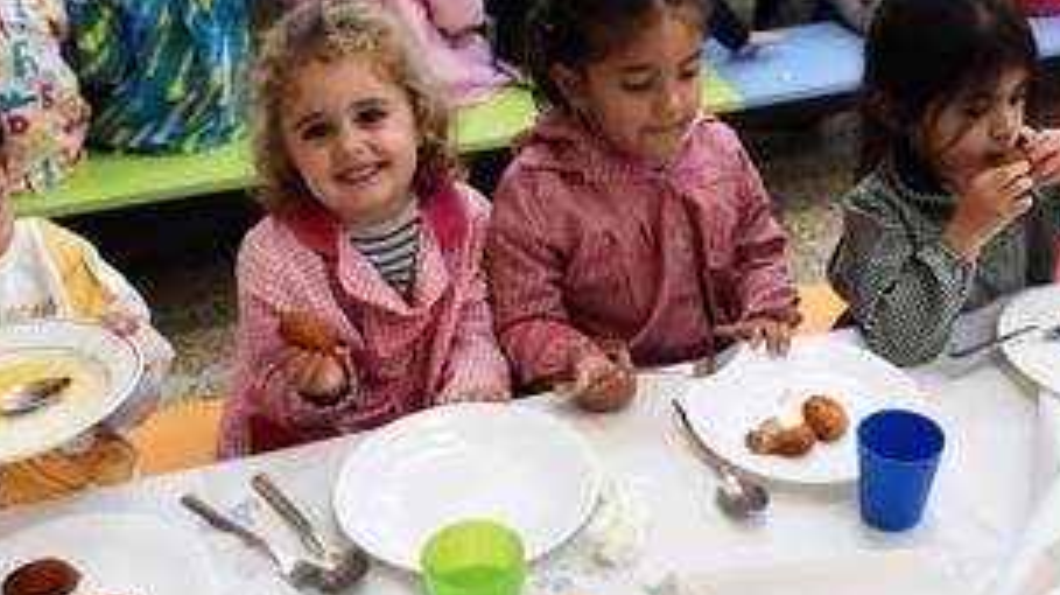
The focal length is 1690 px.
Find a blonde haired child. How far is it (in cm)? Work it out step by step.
Pixel: (355, 243)
Endpoints: (355, 428), (358, 1)
Size in pixels = sqrt((358 - 355)^2 + (428 - 1)^2) = 427 px
Real size ≈ 42.1 cm
Distance from the camera = focal length * real size / size in pixels = 1690 * 42.1 / 427 = 166.6 cm
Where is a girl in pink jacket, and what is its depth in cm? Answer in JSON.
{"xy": [627, 190], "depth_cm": 176.6}
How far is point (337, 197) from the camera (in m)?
1.640
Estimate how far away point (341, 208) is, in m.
1.658
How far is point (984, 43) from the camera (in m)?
1.629
